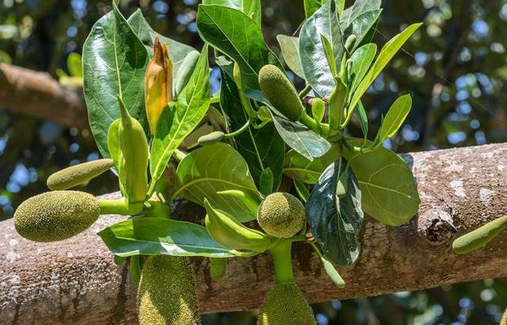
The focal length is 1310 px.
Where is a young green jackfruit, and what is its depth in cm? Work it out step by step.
Location: (56, 215)
Edges: (14, 224), (99, 206)
Span in the image = √((99 − 14)² + (224 − 206)²) = 87 px
Physical span ≈ 6.7 cm
Depth = focal length × physical span / span in the image = 1310 × 6.7 / 87 = 100.9 cm
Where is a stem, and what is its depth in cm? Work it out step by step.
Location: (283, 262)
Edges: (281, 240), (283, 282)
Span in the image = √((283 − 281)² + (282 − 240)²) = 42 px
Physical span ≈ 3.5 cm
Depth = focal length × physical span / span in the image = 1310 × 3.5 / 42 = 109.2 cm
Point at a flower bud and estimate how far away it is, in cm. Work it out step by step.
Location: (158, 84)
Edges: (153, 134), (158, 38)
Span in the image = √((158 − 153)² + (134 − 38)²) = 96 px
Physical span ≈ 8.2 cm
Depth = focal length × physical span / span in the image = 1310 × 8.2 / 96 = 111.9 cm
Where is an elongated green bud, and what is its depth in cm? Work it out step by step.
Location: (132, 157)
Edges: (119, 97), (137, 202)
Span in the image = √((137 − 119)² + (202 − 97)²) = 107 px
Physical span ≈ 8.5 cm
Depth = focal length × physical span / span in the image = 1310 × 8.5 / 107 = 104.1 cm
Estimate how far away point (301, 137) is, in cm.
103.6
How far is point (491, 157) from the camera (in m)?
1.172
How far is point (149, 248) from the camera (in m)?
1.071
